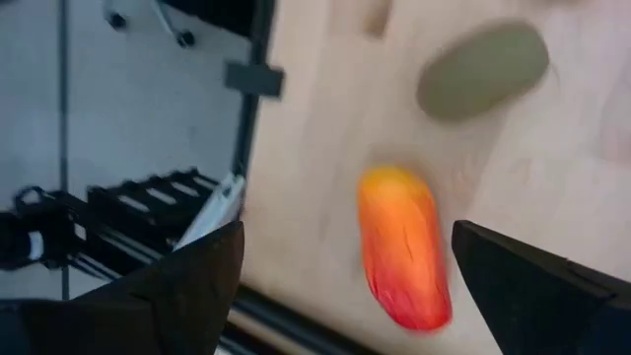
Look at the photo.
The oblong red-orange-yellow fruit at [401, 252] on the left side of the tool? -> no
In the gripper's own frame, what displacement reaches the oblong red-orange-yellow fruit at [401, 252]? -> right by 4.1 centimeters, down by 5.4 centimeters, forward by 6.9 centimeters
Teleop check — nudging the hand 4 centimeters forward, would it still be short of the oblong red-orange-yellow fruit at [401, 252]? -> yes
